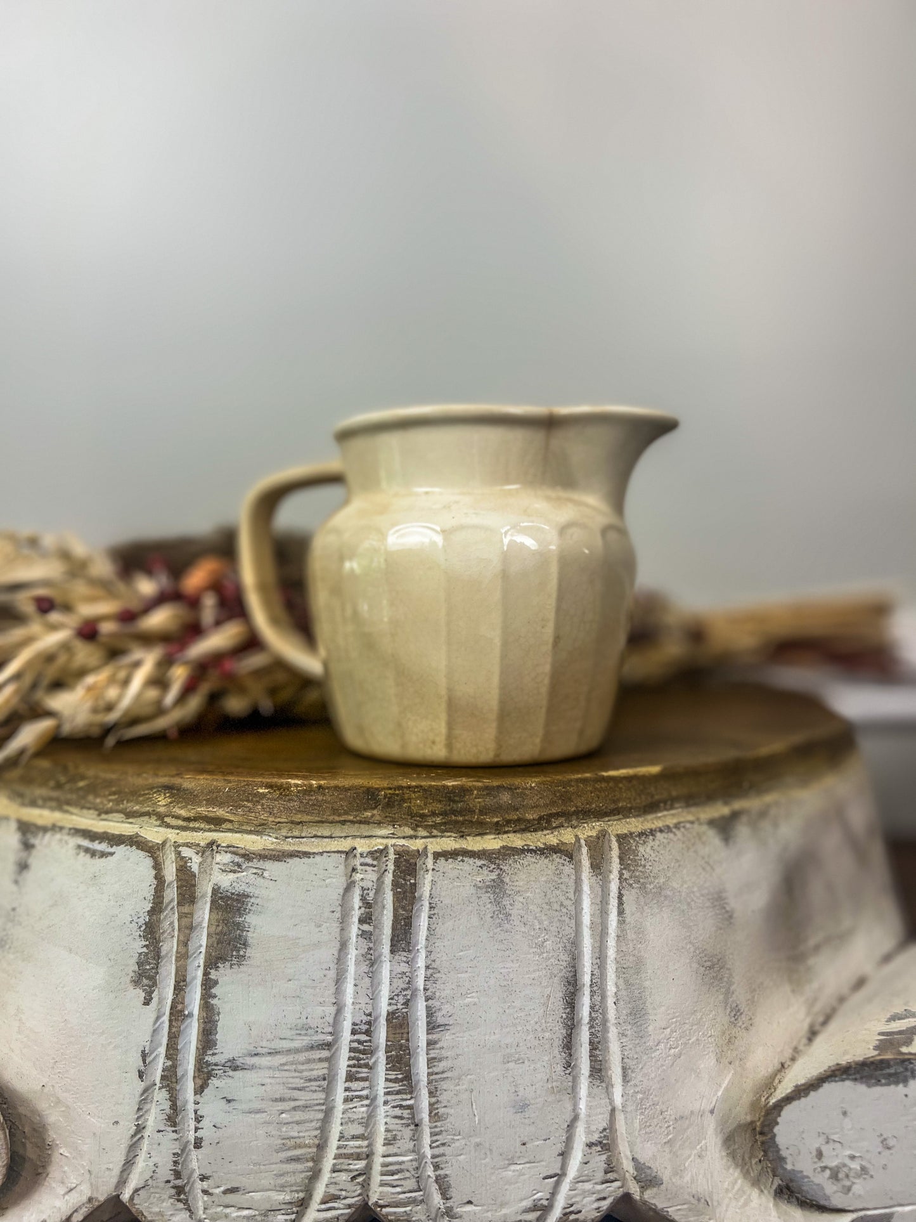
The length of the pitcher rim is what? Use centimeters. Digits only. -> 11
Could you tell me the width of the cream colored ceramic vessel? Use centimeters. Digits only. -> 14
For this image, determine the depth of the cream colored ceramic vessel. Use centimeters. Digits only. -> 40
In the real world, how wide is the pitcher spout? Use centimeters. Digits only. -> 4
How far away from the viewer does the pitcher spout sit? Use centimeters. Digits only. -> 42
